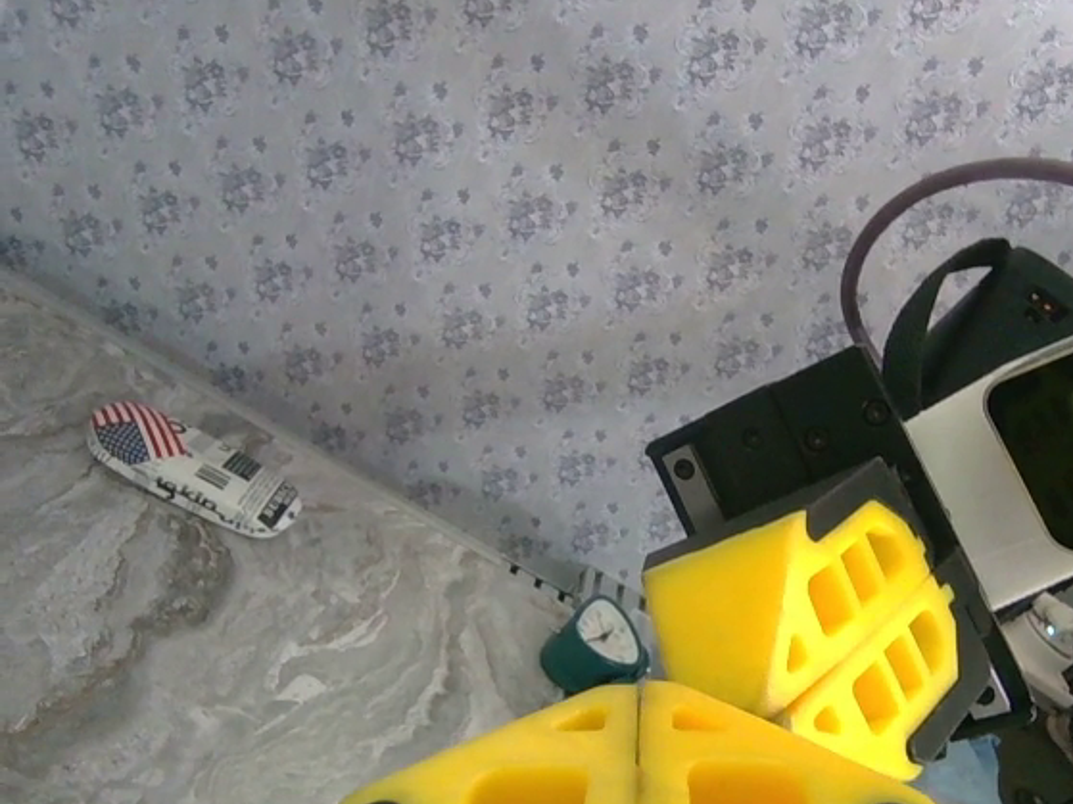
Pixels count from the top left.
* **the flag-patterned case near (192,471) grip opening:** 6.1 cm
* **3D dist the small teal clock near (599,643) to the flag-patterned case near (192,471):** 36.3 cm
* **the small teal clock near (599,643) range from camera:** 67.8 cm
